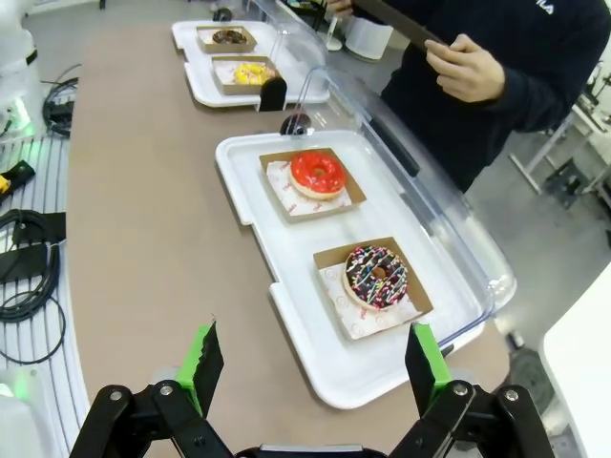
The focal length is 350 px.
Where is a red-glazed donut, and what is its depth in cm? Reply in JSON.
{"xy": [317, 174], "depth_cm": 56.2}
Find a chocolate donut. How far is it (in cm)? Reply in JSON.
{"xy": [376, 272], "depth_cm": 47.7}
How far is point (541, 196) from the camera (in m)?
2.681
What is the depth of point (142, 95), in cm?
62.0
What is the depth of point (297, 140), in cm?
61.0
